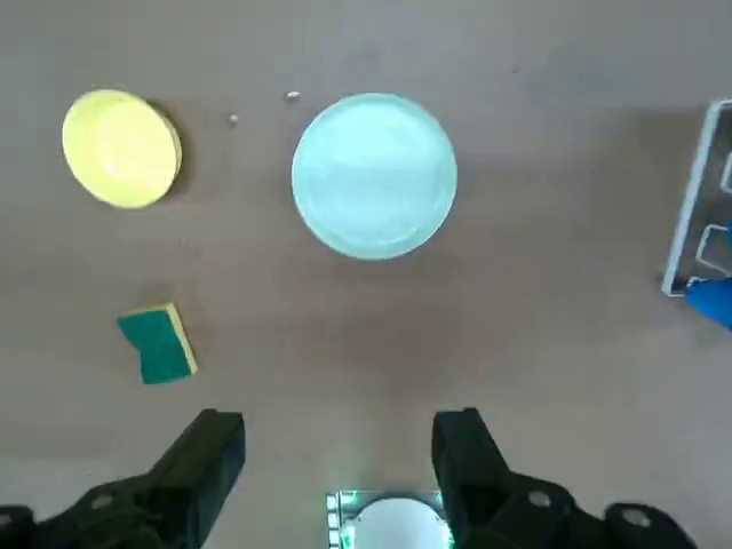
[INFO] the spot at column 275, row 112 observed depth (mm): 487
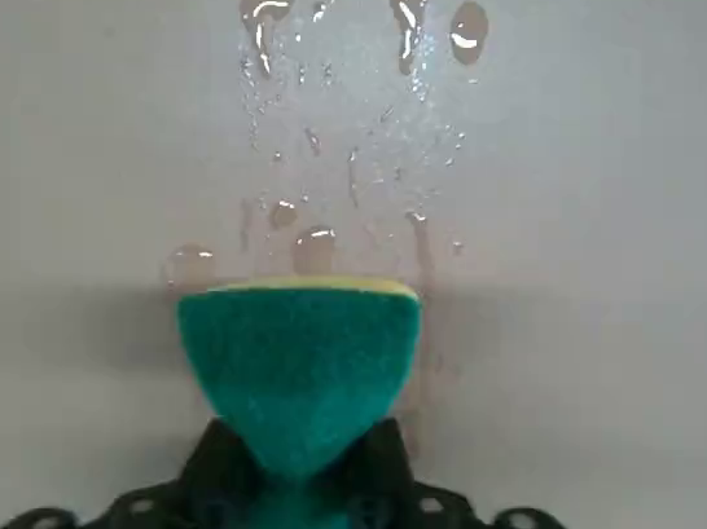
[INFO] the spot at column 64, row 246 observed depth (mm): 170
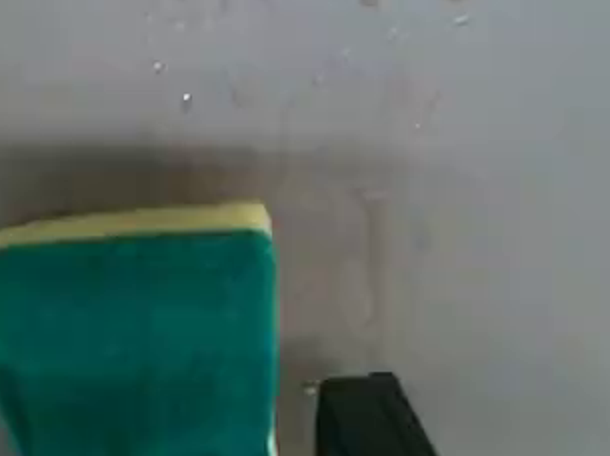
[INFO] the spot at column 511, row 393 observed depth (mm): 212
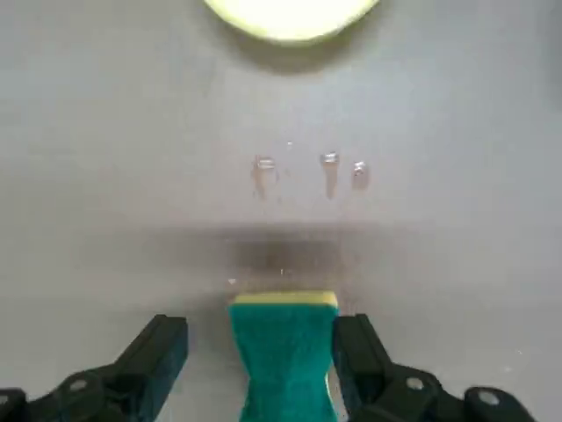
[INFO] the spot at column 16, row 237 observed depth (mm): 245
